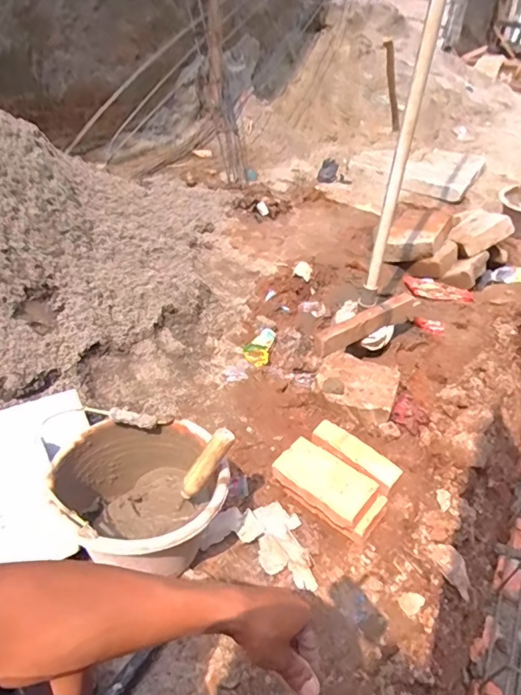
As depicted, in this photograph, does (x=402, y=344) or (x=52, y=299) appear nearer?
(x=52, y=299)

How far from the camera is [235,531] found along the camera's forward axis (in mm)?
880

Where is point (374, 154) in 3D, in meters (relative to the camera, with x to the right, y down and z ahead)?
(0.550, -0.932, 2.293)

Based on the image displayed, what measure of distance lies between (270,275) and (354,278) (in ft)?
0.985

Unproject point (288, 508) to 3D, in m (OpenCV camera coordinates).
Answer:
(0.055, 0.324, 0.955)

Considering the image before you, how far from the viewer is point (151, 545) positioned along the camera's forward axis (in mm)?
664

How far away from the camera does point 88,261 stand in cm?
112.3

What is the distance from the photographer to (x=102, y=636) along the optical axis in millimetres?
345

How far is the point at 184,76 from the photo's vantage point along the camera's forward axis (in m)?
2.027

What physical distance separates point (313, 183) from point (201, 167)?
51.2 cm

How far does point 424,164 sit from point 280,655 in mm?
2290

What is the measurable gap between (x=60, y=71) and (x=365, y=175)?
132.2 cm

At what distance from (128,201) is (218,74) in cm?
104.3

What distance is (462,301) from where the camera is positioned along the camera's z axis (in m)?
1.586

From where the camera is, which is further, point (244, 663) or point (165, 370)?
point (165, 370)

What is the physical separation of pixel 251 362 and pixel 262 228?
29.66 inches

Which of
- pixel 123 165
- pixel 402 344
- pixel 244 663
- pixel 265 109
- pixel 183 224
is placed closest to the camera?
pixel 244 663

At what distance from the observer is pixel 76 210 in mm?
1167

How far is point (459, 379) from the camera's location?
4.126ft

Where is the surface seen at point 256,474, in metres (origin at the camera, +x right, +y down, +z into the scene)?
(-0.008, 0.268, 1.000)

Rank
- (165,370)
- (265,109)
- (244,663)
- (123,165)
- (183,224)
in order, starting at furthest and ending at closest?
(265,109) > (123,165) > (183,224) > (165,370) > (244,663)

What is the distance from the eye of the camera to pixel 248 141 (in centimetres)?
234.6

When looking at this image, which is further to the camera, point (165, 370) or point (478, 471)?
point (165, 370)
